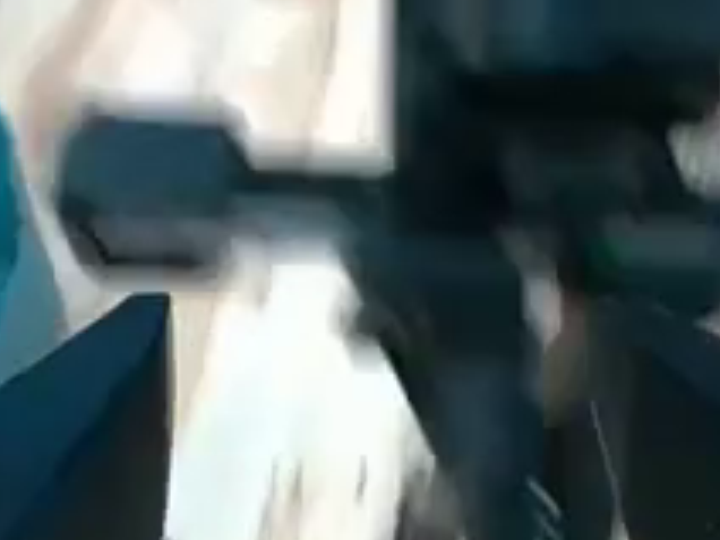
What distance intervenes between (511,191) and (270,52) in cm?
43.0

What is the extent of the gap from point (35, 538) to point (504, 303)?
0.456 ft

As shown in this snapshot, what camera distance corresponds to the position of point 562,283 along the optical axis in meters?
0.210

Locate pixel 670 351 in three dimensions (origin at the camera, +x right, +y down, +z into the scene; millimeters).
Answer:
(25, 6, 93)

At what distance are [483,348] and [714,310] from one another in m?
0.042

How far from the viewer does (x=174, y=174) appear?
18.9 centimetres

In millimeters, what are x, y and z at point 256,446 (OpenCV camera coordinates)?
(-44, 73, 471)

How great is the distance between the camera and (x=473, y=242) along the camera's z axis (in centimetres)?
19.7

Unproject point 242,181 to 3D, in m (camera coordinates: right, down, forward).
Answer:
(-0.022, -0.017, 0.203)

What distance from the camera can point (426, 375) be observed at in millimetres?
208

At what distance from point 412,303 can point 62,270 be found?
1.232 ft

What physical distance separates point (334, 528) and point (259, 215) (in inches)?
10.42

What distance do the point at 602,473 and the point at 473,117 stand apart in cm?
6.9

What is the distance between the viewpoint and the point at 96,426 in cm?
7.7

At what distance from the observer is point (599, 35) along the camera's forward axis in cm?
15.9

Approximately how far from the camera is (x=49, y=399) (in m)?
0.080

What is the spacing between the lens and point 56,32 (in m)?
0.646

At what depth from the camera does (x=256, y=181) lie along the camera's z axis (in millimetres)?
206
